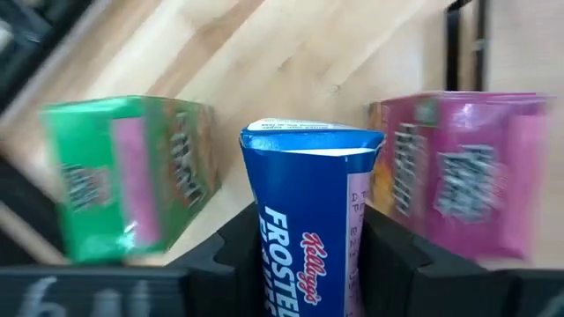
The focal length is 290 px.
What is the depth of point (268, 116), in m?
0.235
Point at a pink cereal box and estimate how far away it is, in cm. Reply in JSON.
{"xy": [456, 167], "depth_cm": 11.2}
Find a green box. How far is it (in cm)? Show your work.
Pixel: (132, 142)
Endpoints: (124, 97), (142, 254)
Size in the image = sqrt((142 - 124)^2 + (254 - 97)^2) = 158 px
Real size: about 6.7 cm
Distance = focal length * real size / size in the image = 290 * 6.7 / 158 = 12.3 cm
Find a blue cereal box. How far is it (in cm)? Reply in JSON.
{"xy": [310, 158], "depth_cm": 6.6}
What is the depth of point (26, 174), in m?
0.252
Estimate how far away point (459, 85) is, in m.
0.225
